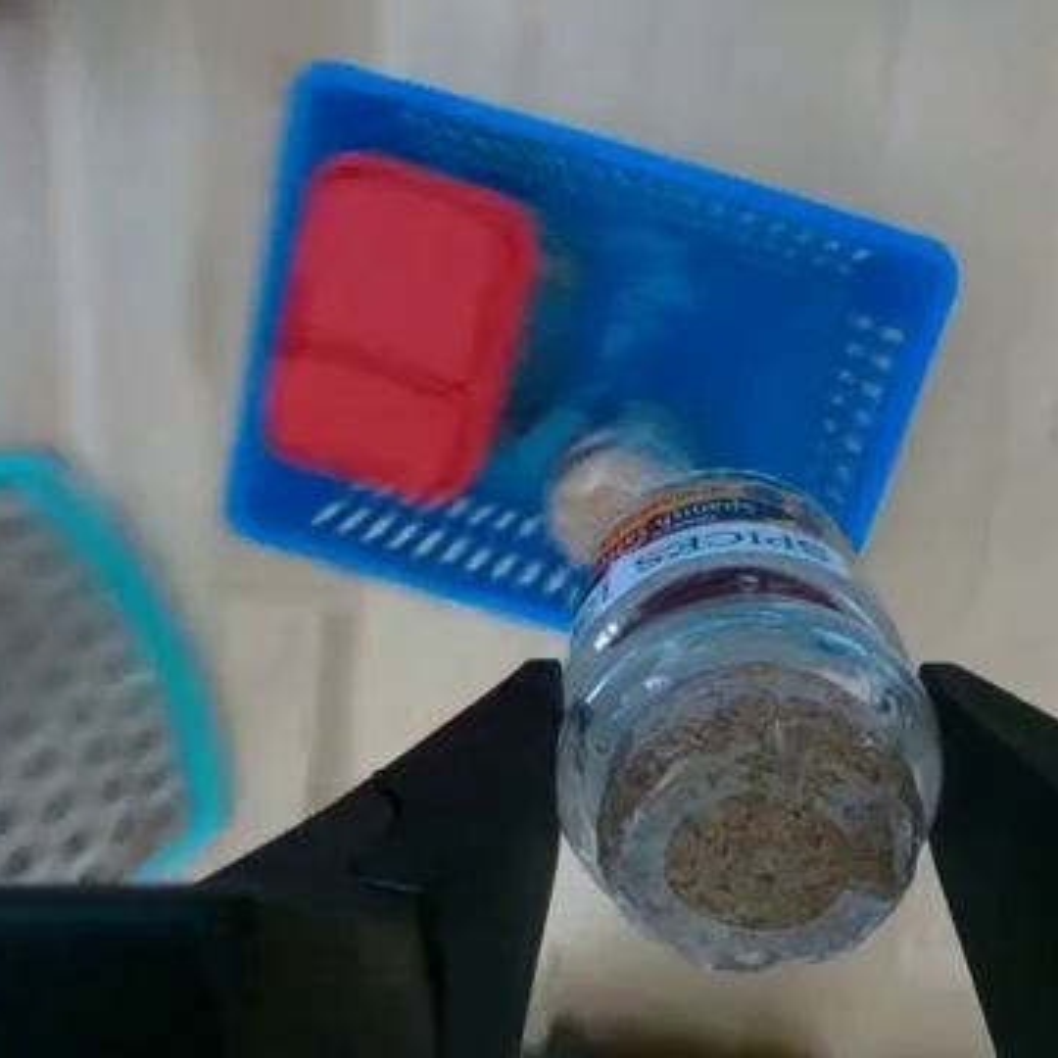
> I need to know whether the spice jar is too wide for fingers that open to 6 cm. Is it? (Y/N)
N
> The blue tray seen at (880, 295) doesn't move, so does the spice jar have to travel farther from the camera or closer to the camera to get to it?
farther
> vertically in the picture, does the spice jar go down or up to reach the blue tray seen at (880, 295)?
up
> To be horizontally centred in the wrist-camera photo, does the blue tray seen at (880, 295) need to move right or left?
left
